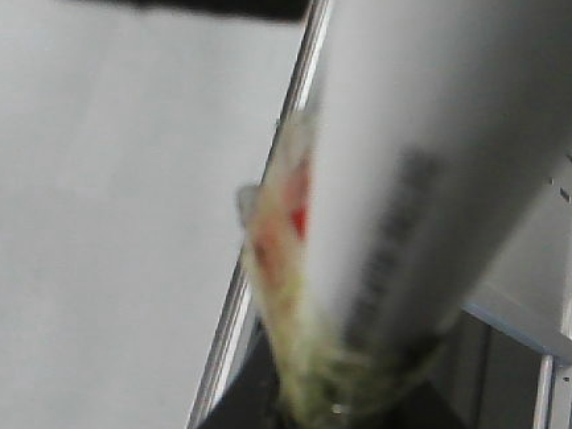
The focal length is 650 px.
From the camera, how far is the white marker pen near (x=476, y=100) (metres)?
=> Approx. 0.038 m.
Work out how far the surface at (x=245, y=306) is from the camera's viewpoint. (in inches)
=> Approx. 11.9 in.
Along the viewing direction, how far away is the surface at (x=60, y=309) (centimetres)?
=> Approx. 24.2 cm.
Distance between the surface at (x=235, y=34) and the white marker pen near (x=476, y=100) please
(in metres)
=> Approx. 0.280 m.
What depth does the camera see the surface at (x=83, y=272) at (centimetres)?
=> Approx. 24.9 cm.
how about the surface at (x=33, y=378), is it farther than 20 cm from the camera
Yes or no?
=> Yes.
